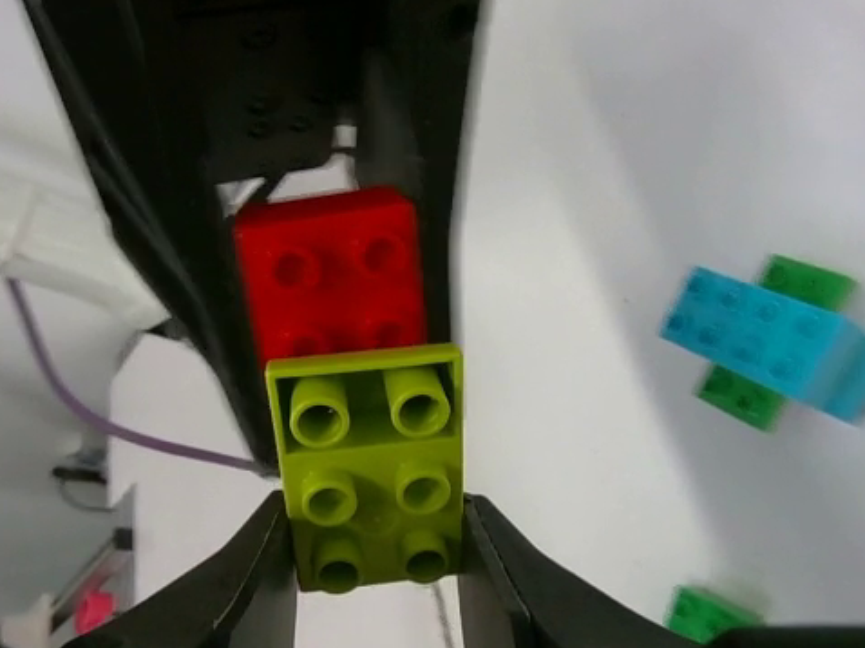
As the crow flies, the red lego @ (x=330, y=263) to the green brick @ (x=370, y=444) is 3.5cm.
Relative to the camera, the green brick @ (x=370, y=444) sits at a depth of 11.9cm.
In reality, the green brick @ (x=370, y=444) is 3.1cm wide.
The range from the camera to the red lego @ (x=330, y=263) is 13.1cm.
